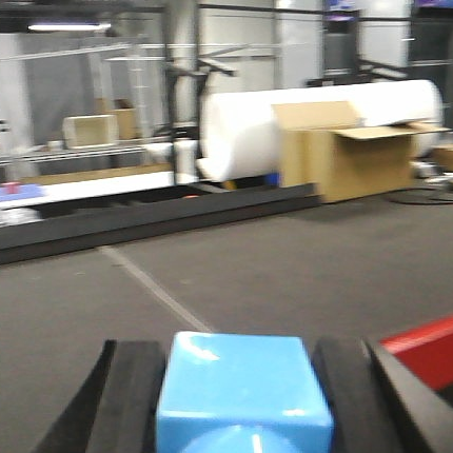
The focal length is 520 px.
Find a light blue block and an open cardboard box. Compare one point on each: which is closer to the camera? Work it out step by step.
Light blue block: pixel (241, 406), depth ≈ 8.9 cm
Open cardboard box: pixel (353, 154), depth ≈ 173.9 cm
Depths: 8.9 < 173.9
Answer: light blue block
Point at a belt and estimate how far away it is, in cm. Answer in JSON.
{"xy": [26, 317], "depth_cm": 97.6}
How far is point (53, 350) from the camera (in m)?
0.84
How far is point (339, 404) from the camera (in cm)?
9.1
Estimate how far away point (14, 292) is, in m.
1.11
